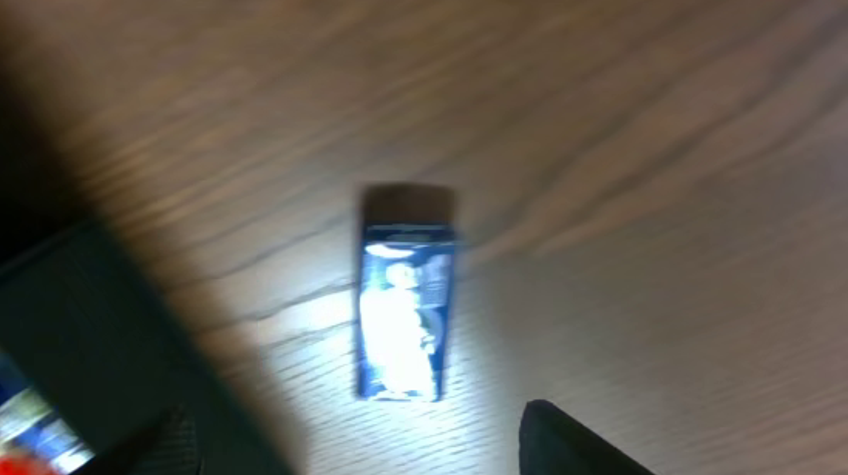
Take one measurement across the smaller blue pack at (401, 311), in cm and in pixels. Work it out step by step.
Physical size ≈ 3.6 cm
Edge pixels: (358, 309), (449, 314)
Size in the image = √((449 − 358)² + (314 − 309)²) = 91 px
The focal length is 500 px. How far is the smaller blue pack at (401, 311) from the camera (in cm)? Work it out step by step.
Depth = focal length × physical size ÷ size in the image = 500 × 3.6 ÷ 91 = 19.8 cm
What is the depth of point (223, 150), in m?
0.199
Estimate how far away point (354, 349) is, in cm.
23.3
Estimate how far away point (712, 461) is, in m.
0.252
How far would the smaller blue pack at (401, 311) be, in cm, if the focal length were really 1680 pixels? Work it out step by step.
Depth = focal length × physical size ÷ size in the image = 1680 × 3.6 ÷ 91 = 66.5 cm
